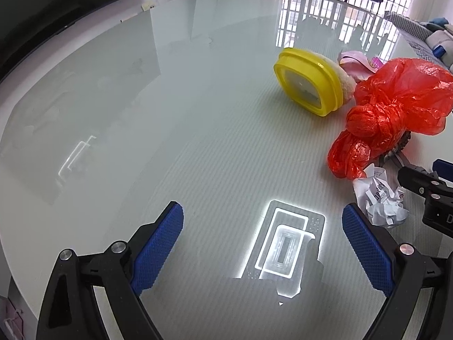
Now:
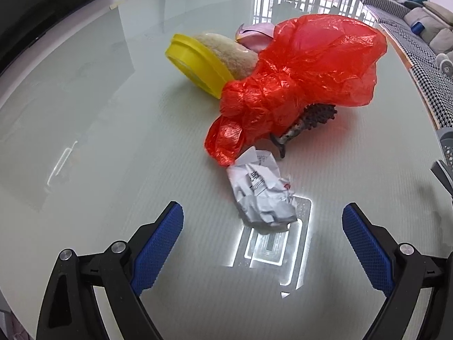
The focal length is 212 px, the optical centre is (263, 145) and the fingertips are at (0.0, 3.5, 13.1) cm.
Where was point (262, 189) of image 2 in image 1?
[385, 198]
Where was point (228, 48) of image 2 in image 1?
[338, 72]
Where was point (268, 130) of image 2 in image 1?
[385, 151]
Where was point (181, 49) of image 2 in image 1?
[303, 64]
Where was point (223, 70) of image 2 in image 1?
[339, 91]
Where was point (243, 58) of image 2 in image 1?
[348, 83]
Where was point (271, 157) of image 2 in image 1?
[384, 173]
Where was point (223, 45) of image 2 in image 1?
[334, 68]
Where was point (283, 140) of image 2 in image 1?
[385, 159]
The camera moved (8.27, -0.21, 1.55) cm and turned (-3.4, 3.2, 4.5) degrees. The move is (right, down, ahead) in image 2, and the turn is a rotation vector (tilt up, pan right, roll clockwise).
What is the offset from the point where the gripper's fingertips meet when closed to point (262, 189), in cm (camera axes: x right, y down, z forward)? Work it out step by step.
In image 1: (385, 198)
Lens distortion: too large to triangulate
Depth by eye ≈ 12.2 cm
Right of the camera = (x − centre x) × depth ÷ focal length = (262 − 263) × 12.2 ÷ 212 = -0.1 cm
Down from the camera = (y − centre y) × depth ÷ focal length = (189 − 145) × 12.2 ÷ 212 = 2.5 cm
From the fingertips = (right, down, depth) − fingertips = (-0.1, 2.5, 12.2) − (0.0, 3.5, 13.1) = (-0.1, -1.0, -0.9) cm
Is that point where the fingertips would close? maybe
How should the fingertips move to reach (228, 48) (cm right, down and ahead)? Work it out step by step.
In image 1: (338, 72)
Lens distortion: too large to triangulate
Depth by eye ≈ 16.7 cm
Right of the camera ≈ -3.0 cm
Down from the camera ≈ -8.3 cm
From the fingertips = (right, down, depth) − fingertips = (-3.0, -8.3, 16.7) − (0.0, 3.5, 13.1) = (-3.0, -11.8, 3.6) cm
Is that point where the fingertips would close? no
